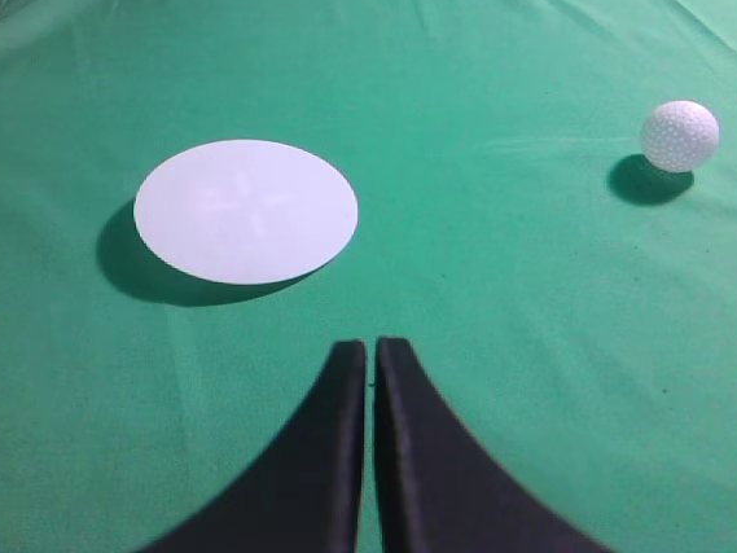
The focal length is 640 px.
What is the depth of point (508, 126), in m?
0.42
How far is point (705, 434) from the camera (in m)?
0.25
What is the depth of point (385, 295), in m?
0.31
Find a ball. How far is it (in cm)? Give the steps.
Location: (679, 136)
Opposite edges: (676, 102), (683, 173)
Size in the image = sqrt((683 - 676)^2 + (173 - 102)^2) = 71 px
True size: about 4.0 cm
Depth = focal length * true size / size in the image = 640 * 4.0 / 71 = 36.1 cm
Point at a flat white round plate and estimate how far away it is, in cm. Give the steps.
Location: (248, 211)
Opposite edges: (134, 212), (358, 212)
Size in the image = 358 - 134 = 224 px
True size: about 11.9 cm
Depth = focal length * true size / size in the image = 640 * 11.9 / 224 = 34.0 cm
